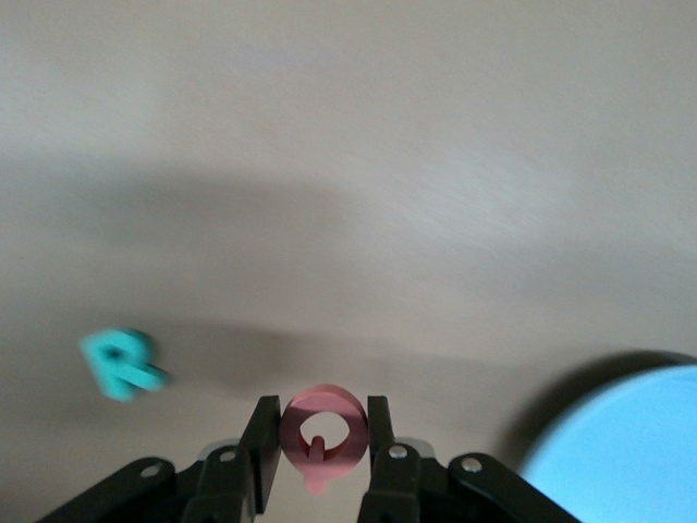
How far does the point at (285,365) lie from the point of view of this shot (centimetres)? The depth is 22.6 cm.
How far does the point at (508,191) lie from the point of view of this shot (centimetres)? The depth is 22.1 cm.
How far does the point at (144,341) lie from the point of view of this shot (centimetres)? The depth is 21.8 cm.
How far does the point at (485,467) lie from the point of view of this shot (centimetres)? The depth is 10.6 cm.
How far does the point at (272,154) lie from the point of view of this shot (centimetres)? The depth is 21.1 cm.
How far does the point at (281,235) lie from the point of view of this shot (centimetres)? The depth is 21.7 cm.
